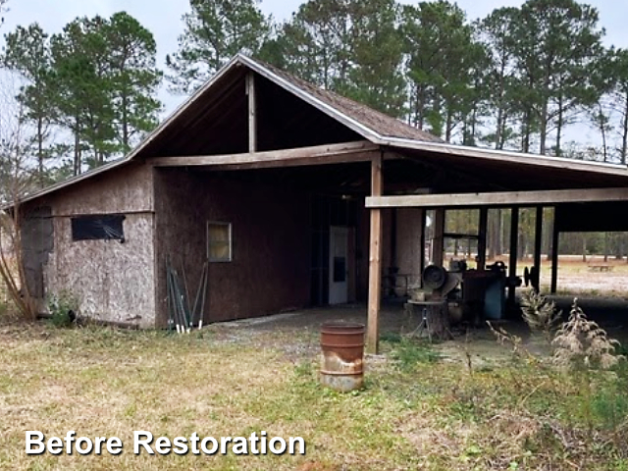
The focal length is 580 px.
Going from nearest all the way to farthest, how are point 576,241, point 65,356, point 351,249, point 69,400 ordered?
point 69,400 → point 65,356 → point 351,249 → point 576,241

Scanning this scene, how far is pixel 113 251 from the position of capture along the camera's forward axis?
8930 mm

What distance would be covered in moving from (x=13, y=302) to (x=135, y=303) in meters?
2.85

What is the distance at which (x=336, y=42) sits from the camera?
63.4ft

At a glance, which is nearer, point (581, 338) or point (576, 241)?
point (581, 338)

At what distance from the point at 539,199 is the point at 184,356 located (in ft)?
14.2

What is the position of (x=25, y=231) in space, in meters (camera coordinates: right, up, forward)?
(-4.84, 0.07, 9.76)

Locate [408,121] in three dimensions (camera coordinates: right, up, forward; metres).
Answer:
(3.39, 4.10, 20.89)

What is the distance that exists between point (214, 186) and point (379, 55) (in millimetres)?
10644

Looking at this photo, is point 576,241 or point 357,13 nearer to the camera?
point 357,13

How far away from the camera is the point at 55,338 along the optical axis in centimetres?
803

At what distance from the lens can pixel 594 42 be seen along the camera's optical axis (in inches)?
763

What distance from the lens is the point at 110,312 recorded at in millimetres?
8984

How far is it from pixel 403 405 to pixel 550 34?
18.4m

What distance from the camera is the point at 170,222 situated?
8781 millimetres

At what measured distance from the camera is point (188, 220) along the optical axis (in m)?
9.08

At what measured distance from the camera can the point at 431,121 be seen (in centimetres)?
2023

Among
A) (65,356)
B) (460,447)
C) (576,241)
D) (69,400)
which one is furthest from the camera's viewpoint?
(576,241)

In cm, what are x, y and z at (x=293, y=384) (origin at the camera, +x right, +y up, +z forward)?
(-19, -140, 549)

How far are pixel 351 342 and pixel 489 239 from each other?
106 feet

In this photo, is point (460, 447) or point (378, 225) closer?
point (460, 447)

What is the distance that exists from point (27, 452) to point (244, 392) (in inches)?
74.1

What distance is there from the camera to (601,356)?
3.79 metres
